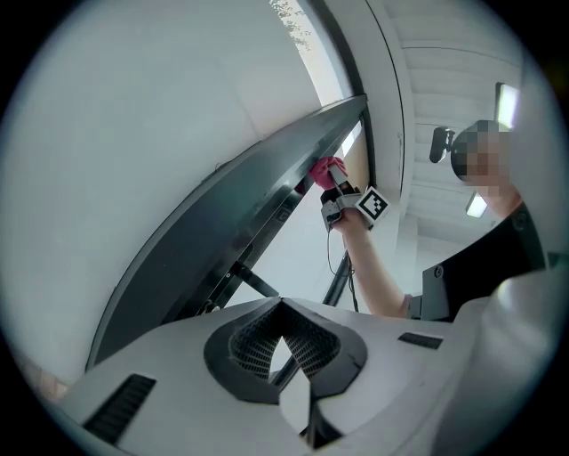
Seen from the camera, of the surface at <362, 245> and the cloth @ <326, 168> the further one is the cloth @ <326, 168>.
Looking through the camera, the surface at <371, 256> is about 28.3 cm away.
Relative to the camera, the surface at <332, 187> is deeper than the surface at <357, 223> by 5.4 cm.
